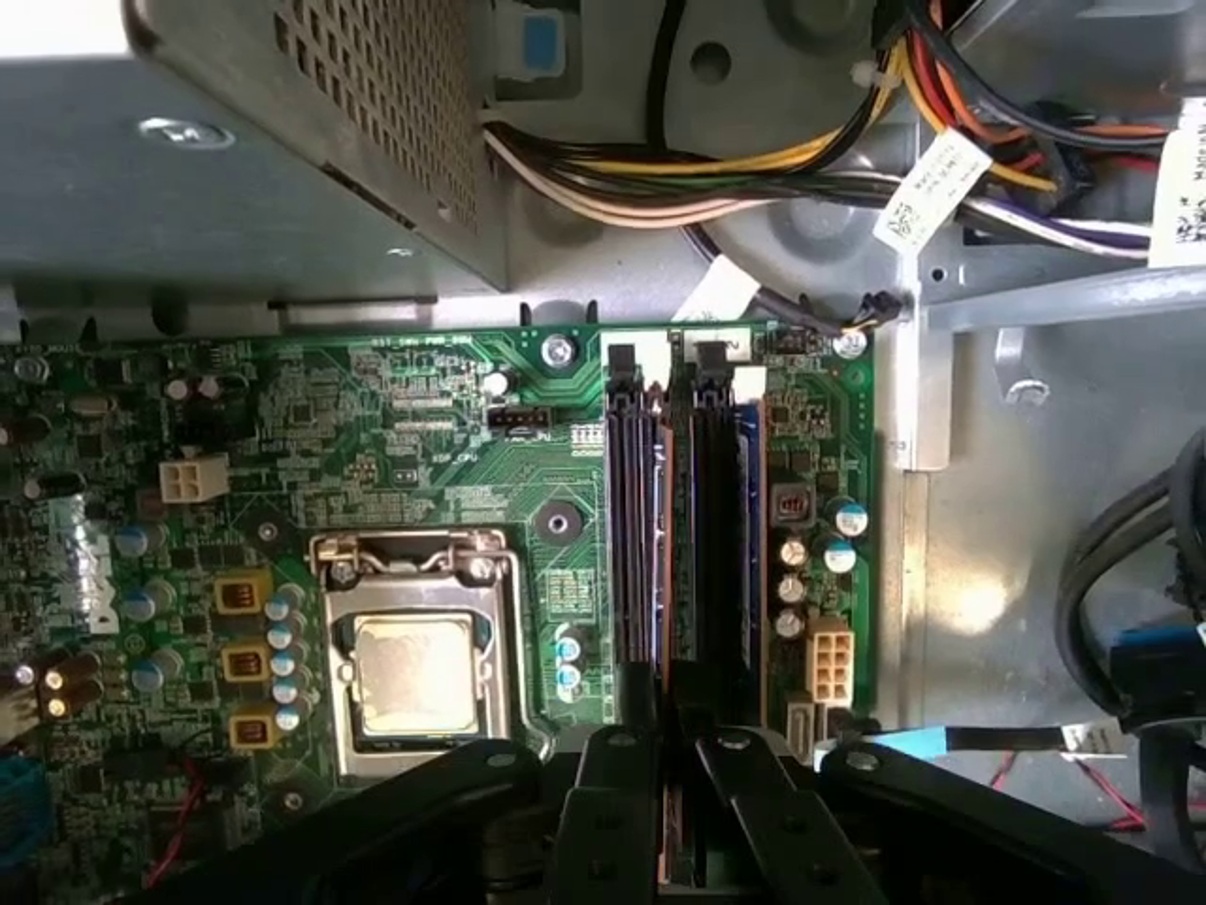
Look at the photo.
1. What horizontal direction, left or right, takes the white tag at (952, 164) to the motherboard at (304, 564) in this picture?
left
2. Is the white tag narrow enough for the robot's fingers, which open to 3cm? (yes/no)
yes
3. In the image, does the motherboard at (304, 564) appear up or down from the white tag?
down
